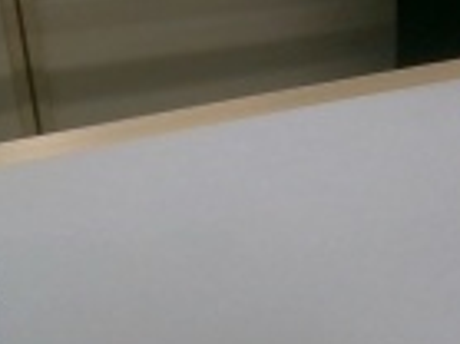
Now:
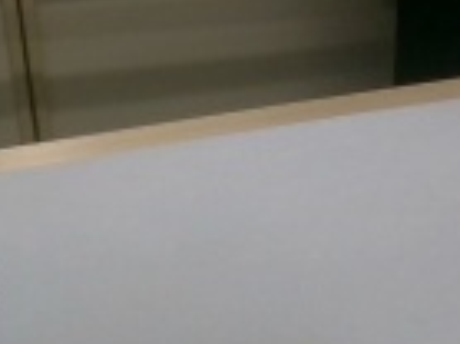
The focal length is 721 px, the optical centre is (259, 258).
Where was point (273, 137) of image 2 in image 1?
[272, 123]
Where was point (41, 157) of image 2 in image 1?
[40, 149]
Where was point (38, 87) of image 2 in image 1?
[38, 81]
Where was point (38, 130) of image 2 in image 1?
[39, 123]
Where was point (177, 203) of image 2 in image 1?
[176, 192]
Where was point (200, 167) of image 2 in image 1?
[199, 155]
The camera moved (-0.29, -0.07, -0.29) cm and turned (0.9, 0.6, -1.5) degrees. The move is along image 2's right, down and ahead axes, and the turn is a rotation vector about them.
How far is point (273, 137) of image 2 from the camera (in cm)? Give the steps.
Match in image 1: (272, 123)
Lens distortion: small
Corrected for the turn = (272, 123) rotated by (-0.9, -0.6, 1.5) degrees = (268, 135)
Parallax in x = 268 − 273 = -5 px, too small to triangulate
Depth ≈ 47.9 cm
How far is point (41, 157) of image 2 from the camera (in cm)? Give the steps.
Match in image 1: (40, 149)
Lens distortion: small
Corrected for the turn = (40, 149) rotated by (-0.9, -0.6, 1.5) degrees = (35, 154)
Parallax in x = 35 − 41 = -6 px, too small to triangulate
Depth ≈ 49.8 cm
